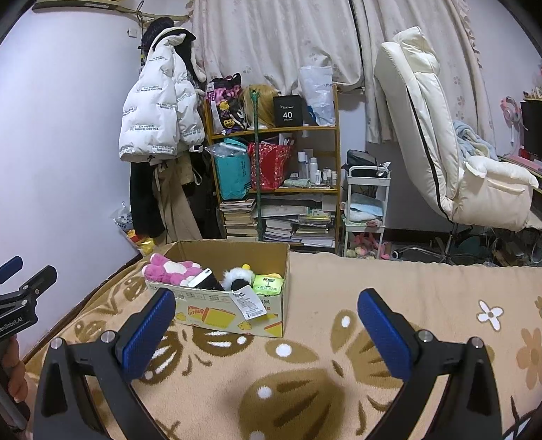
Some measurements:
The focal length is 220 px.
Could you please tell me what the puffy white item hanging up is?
A puffer jacket
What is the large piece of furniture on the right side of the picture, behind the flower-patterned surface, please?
It is a cream-coloured padded office chair.
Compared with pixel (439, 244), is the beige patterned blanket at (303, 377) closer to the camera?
Yes
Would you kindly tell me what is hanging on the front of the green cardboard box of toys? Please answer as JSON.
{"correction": "The cardboard box is not green; it is beige with a printed pattern.", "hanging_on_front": "a white paper tag"}
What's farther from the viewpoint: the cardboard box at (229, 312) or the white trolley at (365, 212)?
white trolley
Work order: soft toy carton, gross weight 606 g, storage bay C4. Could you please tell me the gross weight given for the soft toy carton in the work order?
606 g
